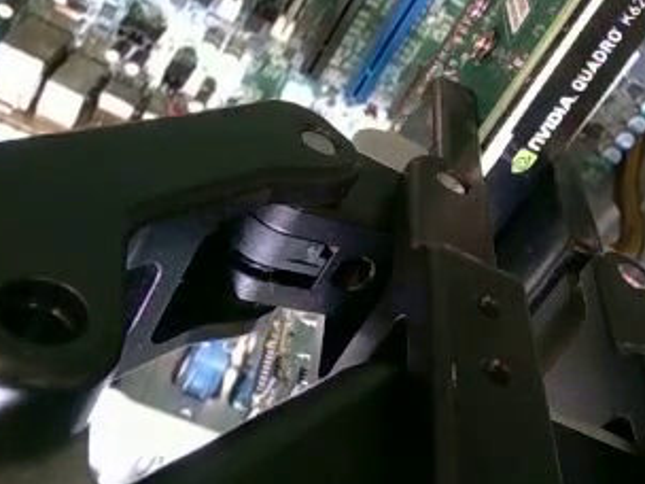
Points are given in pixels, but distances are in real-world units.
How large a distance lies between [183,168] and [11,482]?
1.47 inches

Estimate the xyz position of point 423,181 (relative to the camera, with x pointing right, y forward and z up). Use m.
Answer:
(0.014, 0.115, 0.008)

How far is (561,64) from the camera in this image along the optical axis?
0.434 feet

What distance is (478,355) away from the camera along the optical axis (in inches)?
3.32

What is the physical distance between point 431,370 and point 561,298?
5.1 cm

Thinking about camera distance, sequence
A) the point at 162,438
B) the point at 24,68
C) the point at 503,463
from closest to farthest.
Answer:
the point at 503,463 → the point at 162,438 → the point at 24,68

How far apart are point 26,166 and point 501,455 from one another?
52 mm

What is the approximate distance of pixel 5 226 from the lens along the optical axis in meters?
0.077

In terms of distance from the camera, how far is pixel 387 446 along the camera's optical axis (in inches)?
3.11

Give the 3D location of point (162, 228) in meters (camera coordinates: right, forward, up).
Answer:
(-0.016, 0.091, 0.002)

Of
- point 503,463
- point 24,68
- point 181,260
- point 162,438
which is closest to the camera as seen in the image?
point 503,463

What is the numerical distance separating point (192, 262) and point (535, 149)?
2.56 inches

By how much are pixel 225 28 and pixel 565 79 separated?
22.7 centimetres

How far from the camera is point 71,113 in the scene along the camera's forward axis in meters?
0.340

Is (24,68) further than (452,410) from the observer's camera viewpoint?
Yes

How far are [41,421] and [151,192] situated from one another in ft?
0.090

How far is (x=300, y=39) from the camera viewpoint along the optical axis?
1.114 ft

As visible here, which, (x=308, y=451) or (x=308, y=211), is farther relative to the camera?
(x=308, y=211)

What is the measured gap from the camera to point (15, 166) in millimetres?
84

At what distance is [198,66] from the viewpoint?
35.1 centimetres

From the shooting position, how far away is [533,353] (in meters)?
0.088

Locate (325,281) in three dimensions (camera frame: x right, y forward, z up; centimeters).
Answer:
(0.1, 11.5, -0.5)

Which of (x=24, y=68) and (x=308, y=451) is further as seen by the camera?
(x=24, y=68)
